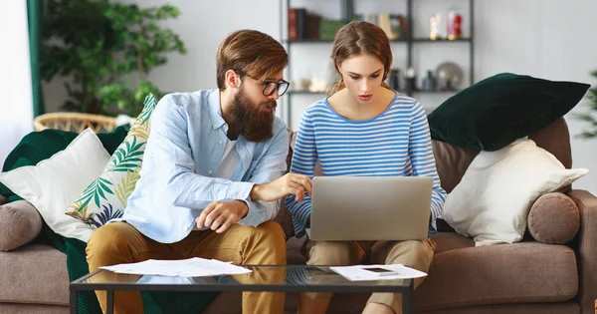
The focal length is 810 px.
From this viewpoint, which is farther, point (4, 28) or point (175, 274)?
point (4, 28)

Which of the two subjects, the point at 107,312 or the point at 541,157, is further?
the point at 541,157

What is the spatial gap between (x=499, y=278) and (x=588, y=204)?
1.25 ft

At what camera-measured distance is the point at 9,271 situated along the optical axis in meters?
2.61

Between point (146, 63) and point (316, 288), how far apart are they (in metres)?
4.65

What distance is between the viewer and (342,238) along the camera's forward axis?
2.29m

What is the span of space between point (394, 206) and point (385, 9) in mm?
4659

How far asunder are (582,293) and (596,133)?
297 cm

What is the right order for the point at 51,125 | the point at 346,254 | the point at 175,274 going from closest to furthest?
the point at 175,274 → the point at 346,254 → the point at 51,125

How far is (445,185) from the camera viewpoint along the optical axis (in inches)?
122

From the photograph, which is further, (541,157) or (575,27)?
(575,27)

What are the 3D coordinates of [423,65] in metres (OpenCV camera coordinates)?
(1.03, -0.75, 6.68)

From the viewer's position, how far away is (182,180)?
92.3 inches

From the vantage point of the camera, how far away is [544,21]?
6.51 meters

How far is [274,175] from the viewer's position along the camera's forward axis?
247 cm

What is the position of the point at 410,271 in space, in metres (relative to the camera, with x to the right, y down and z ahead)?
(0.27, 0.28, 1.97)

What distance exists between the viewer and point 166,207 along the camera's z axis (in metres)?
2.41

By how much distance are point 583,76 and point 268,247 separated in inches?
193

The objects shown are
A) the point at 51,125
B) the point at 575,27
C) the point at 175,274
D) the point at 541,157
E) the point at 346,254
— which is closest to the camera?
the point at 175,274

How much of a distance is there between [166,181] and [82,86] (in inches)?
168

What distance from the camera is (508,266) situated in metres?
2.57

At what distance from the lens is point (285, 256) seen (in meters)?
2.31

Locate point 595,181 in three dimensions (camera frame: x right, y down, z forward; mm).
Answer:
(2364, 198, 6453)
